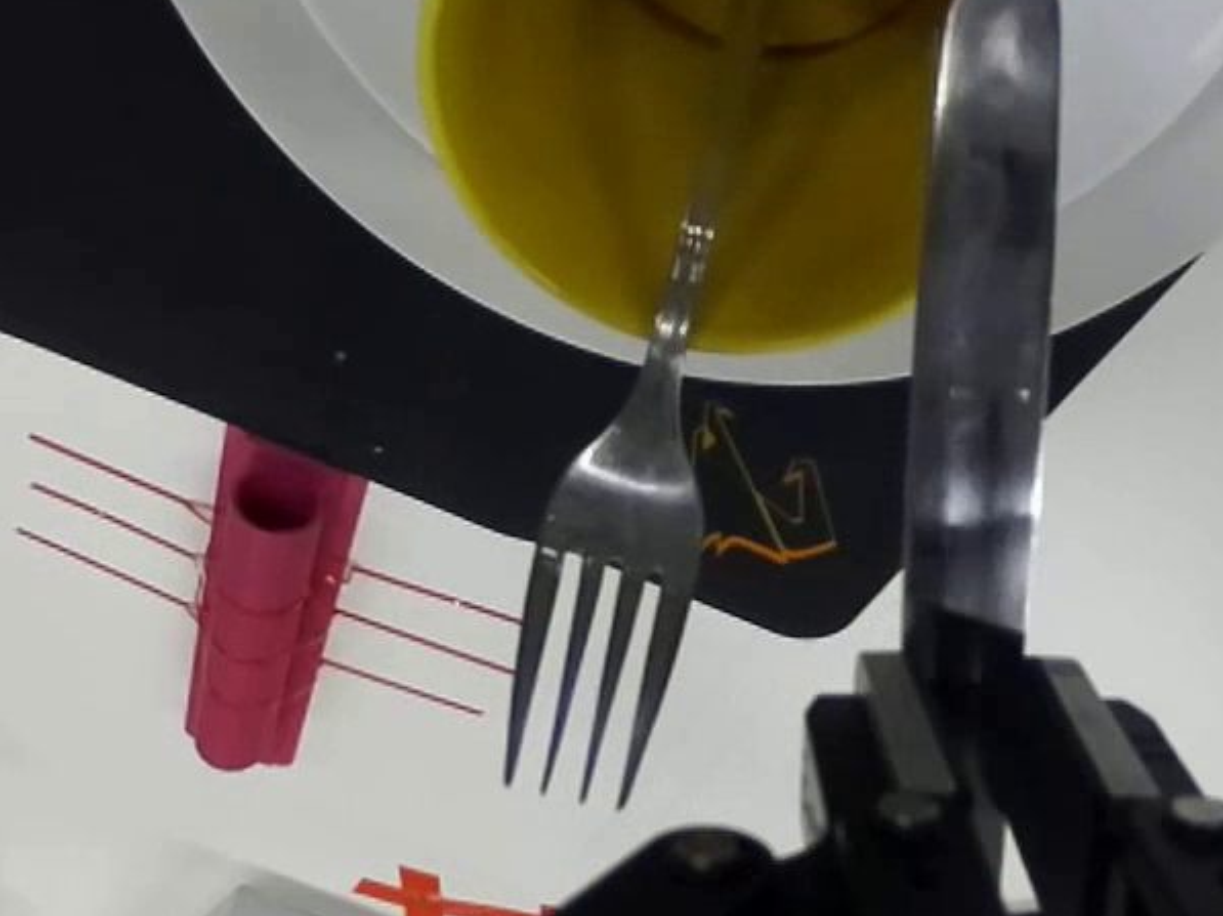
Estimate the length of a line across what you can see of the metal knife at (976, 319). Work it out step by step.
True size ~ 1.5 cm
Edges: (916, 315), (1049, 324)
Size in pixels = sqrt((1049 - 916)**2 + (324 - 315)**2) = 133 px
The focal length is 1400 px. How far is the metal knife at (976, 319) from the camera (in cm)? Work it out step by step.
Distance from the camera = focal length * true size / size in pixels = 1400 * 1.5 / 133 = 15.8 cm
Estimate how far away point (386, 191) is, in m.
0.312
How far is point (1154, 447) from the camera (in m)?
0.371
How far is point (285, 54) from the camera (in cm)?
28.9
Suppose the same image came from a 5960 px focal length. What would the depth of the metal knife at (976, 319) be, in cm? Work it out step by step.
Distance from the camera = focal length * true size / size in pixels = 5960 * 1.5 / 133 = 67.2 cm
